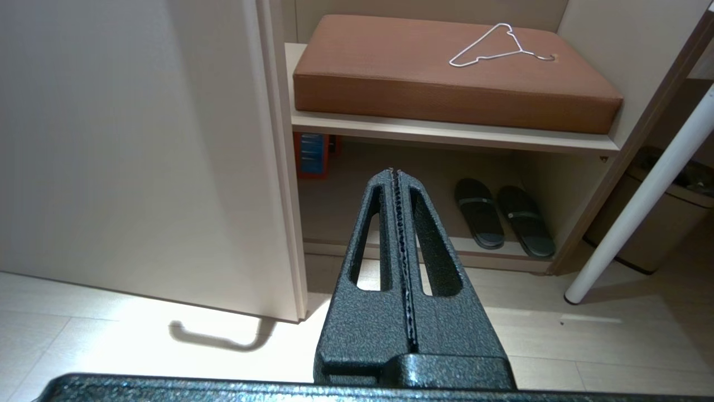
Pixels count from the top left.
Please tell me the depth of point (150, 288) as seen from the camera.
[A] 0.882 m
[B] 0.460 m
[A]
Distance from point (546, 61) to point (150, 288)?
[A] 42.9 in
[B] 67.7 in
[A]
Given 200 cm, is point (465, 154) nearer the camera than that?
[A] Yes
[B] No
[A]
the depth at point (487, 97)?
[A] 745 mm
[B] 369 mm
[A]
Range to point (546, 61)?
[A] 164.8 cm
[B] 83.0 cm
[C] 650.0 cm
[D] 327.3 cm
[B]
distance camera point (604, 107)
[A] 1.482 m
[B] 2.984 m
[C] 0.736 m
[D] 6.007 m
[C]
